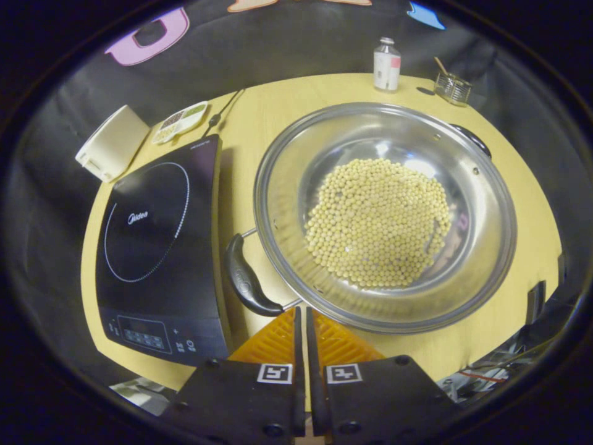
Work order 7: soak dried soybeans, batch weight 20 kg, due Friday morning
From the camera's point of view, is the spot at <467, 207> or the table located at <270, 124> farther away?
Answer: The table located at <270, 124>
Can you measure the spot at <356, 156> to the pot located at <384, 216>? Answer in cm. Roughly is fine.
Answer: 10 cm
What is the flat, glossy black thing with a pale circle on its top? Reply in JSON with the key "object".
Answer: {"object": "induction cooktop"}
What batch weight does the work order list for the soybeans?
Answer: The work order lists a batch weight of 20 kg.
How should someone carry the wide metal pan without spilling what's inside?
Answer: Hold both handles and keep it level
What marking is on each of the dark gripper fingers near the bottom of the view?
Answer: A black-and-white square marker
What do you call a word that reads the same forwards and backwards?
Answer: A word that reads the same both ways is called a palindrome.
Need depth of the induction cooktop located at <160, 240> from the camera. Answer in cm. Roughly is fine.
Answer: 20 cm
